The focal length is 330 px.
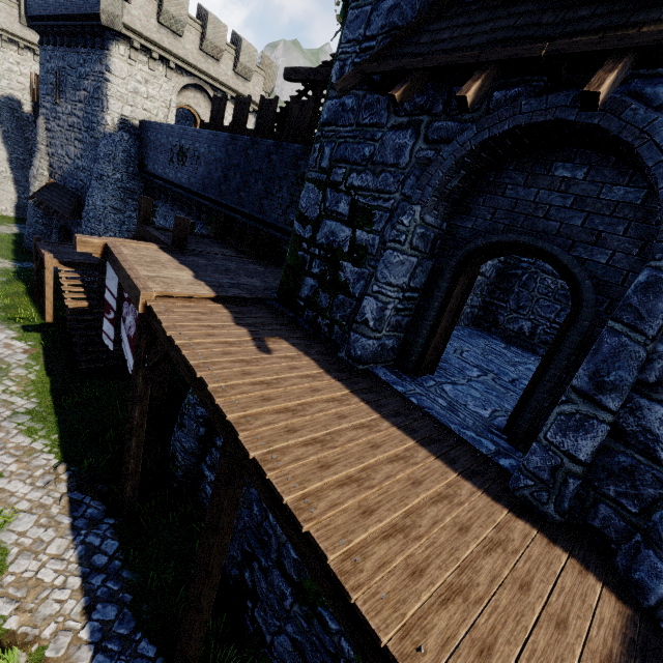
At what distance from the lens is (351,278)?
251 inches

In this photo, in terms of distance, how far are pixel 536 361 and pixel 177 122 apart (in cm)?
3103

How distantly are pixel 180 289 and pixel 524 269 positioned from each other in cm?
1083

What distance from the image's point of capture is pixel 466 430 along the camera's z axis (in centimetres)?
507

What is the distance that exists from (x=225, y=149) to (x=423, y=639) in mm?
15291

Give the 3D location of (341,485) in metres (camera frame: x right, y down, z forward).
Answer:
(0.10, 1.58, 3.41)

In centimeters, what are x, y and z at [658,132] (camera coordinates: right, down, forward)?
(319, -195, 324)

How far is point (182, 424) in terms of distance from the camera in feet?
30.1

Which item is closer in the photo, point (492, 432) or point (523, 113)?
point (523, 113)

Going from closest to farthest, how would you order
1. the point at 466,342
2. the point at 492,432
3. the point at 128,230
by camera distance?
the point at 492,432, the point at 466,342, the point at 128,230

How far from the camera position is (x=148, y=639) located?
20.7ft

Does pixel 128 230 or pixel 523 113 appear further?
pixel 128 230

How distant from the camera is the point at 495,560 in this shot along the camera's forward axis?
3.10m

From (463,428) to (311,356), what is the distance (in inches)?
109

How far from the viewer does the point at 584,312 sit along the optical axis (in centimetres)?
435

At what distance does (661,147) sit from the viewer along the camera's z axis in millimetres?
3225

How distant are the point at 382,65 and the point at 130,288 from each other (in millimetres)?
6008

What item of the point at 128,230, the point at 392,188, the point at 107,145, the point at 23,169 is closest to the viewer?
the point at 392,188

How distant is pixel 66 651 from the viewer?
19.3 ft

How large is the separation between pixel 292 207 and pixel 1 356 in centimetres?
1212

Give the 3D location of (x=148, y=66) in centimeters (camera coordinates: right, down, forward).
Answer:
(-1013, -1466, 1836)

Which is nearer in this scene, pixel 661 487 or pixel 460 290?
pixel 661 487

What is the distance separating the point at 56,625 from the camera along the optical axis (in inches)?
242
